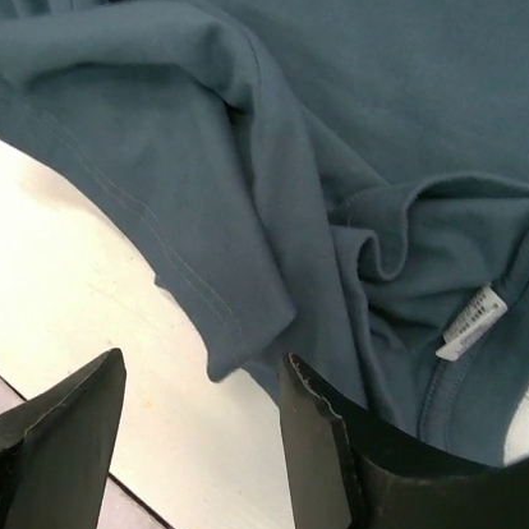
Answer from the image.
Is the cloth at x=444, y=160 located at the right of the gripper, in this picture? yes
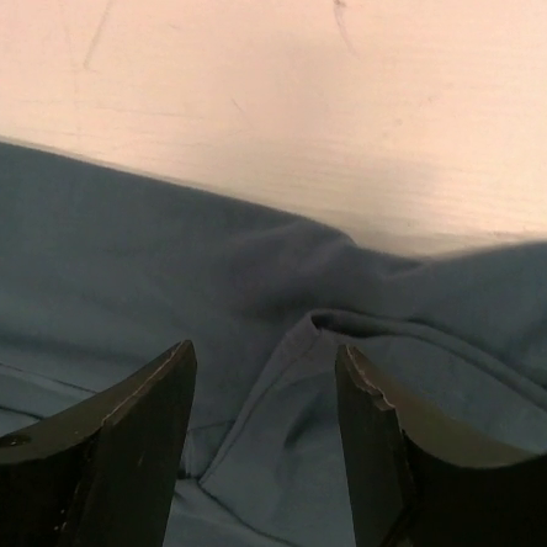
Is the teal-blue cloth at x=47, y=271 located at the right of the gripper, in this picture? no
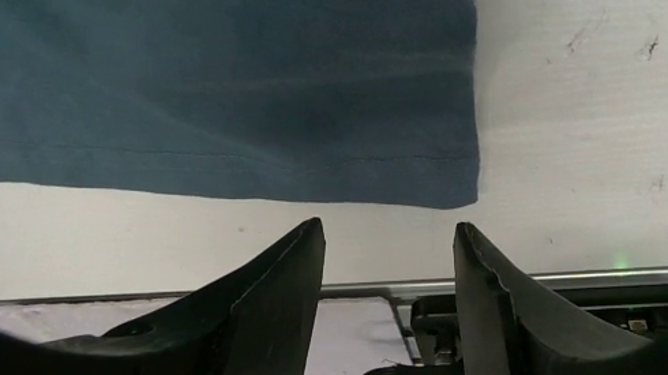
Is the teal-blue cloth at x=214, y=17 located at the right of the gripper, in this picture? no
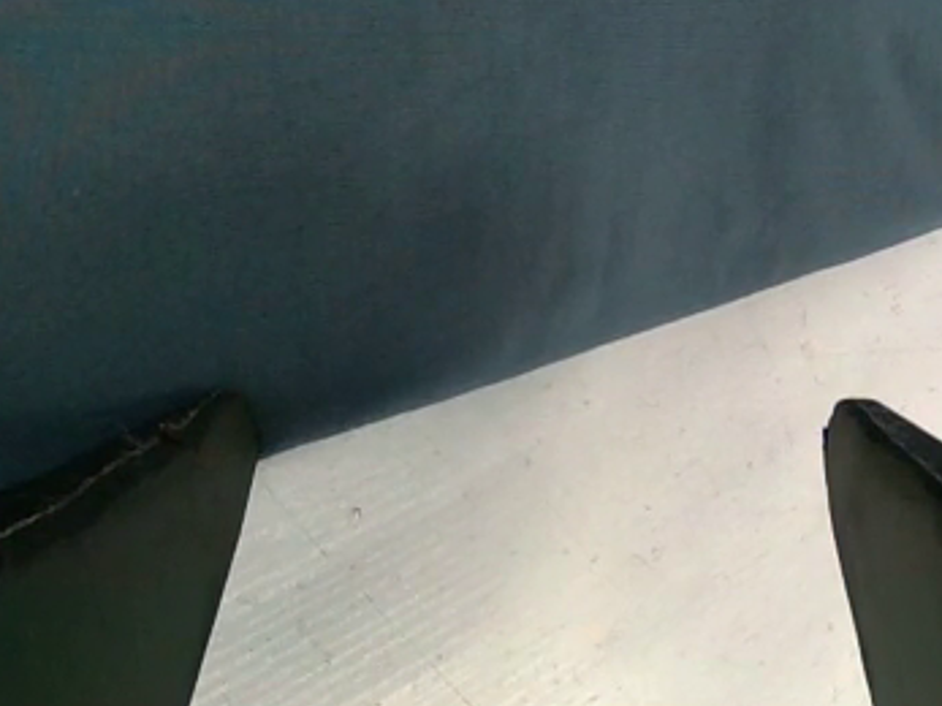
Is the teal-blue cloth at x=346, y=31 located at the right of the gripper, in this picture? no
